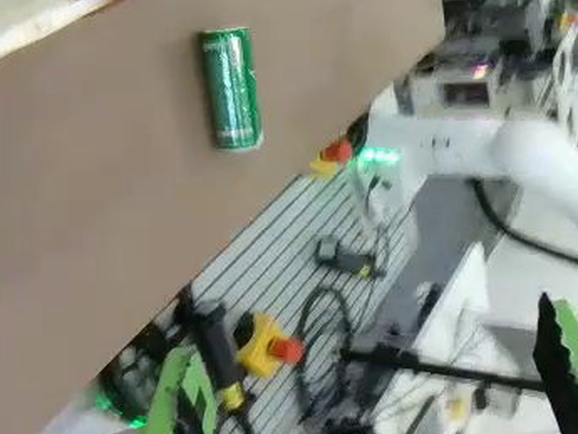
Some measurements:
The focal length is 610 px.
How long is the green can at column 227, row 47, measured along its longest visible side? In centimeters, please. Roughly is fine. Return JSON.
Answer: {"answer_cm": 13}
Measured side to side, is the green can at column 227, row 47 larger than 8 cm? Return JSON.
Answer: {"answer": false}
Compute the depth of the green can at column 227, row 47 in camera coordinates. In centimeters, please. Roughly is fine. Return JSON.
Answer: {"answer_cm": 61}
